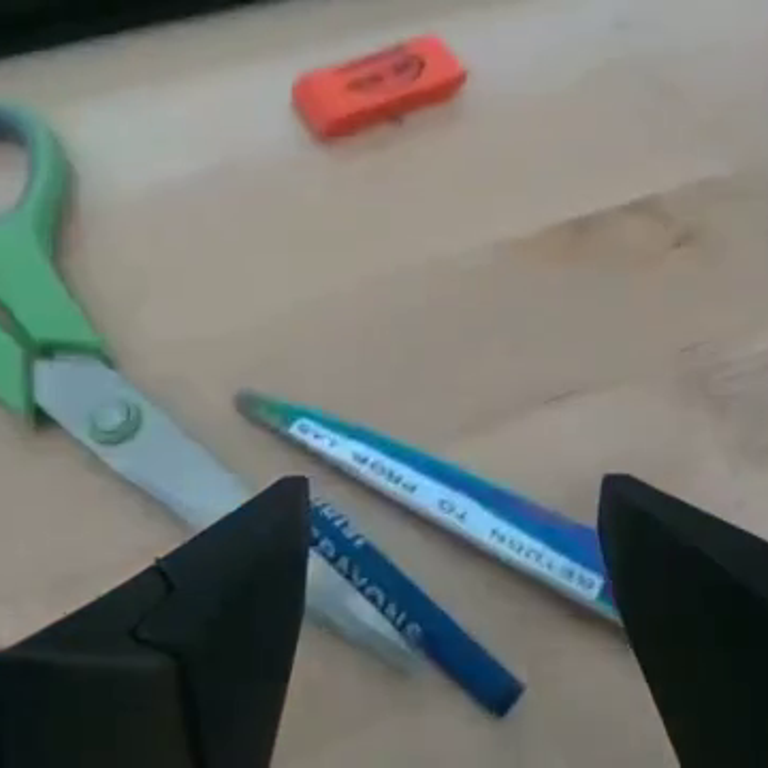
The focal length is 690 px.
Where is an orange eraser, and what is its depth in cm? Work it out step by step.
Location: (378, 80)
Opposite edges: (298, 113), (458, 62)
Apparent span = √((458 - 298)² + (113 - 62)²) = 168 px
Real span ≈ 4.9 cm
Depth = focal length × real span / apparent span = 690 × 4.9 / 168 = 20.1 cm
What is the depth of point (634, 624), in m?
0.095
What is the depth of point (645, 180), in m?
0.192
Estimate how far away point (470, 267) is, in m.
0.176
